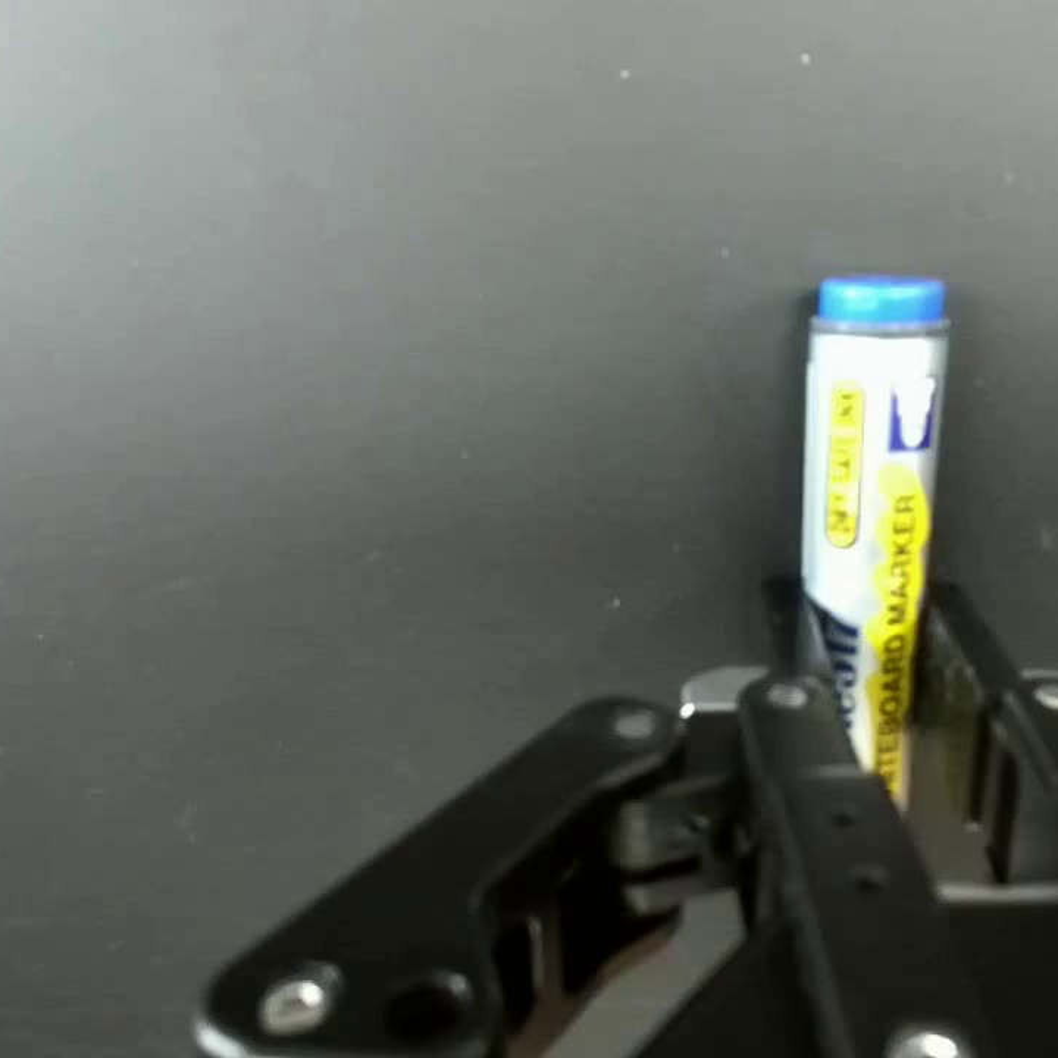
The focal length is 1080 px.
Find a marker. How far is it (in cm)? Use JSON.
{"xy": [879, 325], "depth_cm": 14.5}
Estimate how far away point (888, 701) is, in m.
0.16
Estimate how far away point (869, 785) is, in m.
0.10
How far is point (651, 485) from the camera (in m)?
0.17
